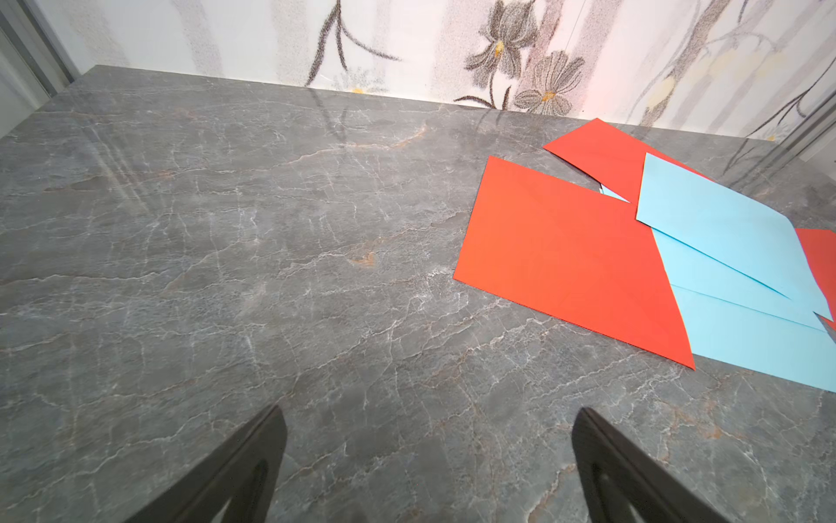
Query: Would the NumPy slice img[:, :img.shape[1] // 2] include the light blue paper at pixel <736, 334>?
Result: no
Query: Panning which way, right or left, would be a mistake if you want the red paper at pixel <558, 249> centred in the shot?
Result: left
